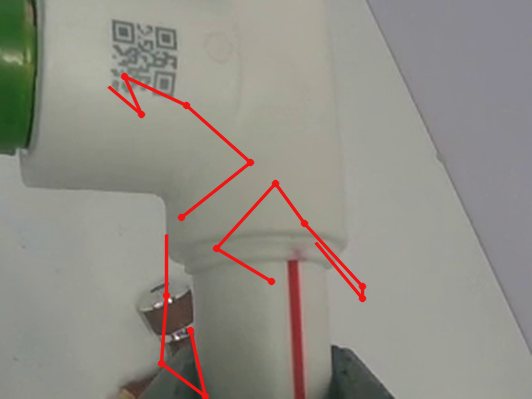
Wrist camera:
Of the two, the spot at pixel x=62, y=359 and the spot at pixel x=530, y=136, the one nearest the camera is the spot at pixel x=62, y=359.
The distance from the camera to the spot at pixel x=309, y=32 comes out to 12.8 centimeters.
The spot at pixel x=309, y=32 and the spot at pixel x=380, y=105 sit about 55.9 centimeters from each other.
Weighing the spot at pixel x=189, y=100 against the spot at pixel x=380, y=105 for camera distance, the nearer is the spot at pixel x=189, y=100.
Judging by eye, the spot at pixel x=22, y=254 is 47.4 centimeters from the camera.
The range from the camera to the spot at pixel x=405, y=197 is 66.0 centimeters.
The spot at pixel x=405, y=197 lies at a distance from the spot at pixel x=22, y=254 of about 35.5 centimeters.
